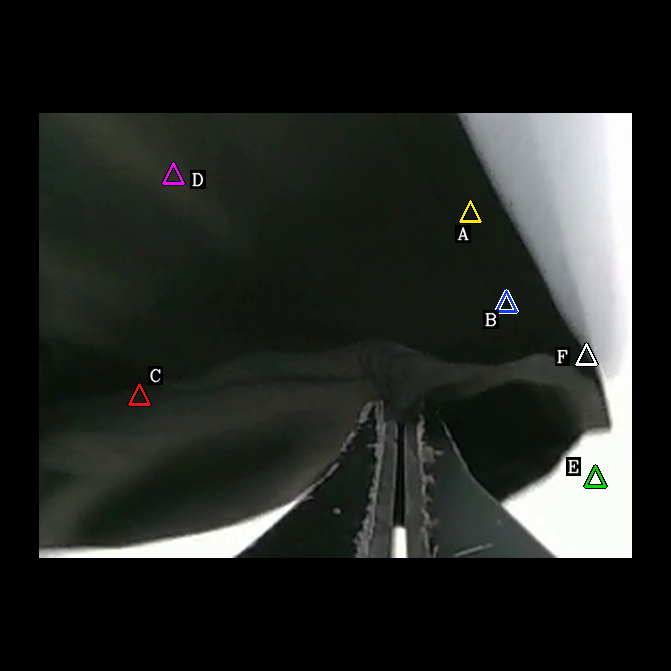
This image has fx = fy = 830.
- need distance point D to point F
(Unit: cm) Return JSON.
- {"answer_cm": 13.6}
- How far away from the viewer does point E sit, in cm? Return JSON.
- {"answer_cm": 27.7}
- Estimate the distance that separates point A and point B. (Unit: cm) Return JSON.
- {"answer_cm": 2.8}
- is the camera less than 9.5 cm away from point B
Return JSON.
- {"answer": false}
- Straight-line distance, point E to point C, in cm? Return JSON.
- {"answer_cm": 16.0}
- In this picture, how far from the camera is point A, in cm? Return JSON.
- {"answer_cm": 23.3}
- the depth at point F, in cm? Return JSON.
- {"answer_cm": 24.5}
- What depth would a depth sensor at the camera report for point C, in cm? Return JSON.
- {"answer_cm": 27.4}
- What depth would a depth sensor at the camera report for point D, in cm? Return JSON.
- {"answer_cm": 25.0}
